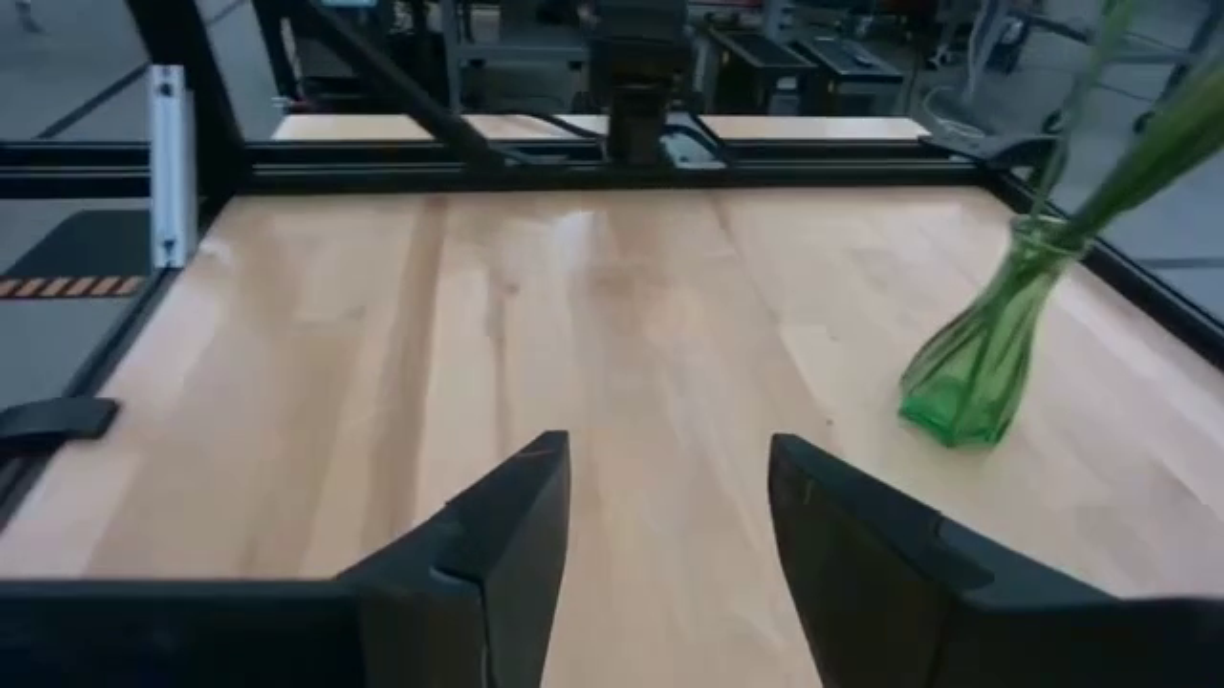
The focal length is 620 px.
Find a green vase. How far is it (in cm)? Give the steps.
Pixel: (966, 373)
Edges: (934, 436), (1062, 223)
Span in the image = √((1062 − 934)² + (436 − 223)²) = 249 px
True span ≈ 13.3 cm
Depth = focal length × true span / span in the image = 620 × 13.3 / 249 = 33.1 cm
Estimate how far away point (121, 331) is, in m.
0.390
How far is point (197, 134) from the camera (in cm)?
48.2
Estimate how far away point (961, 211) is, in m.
0.589
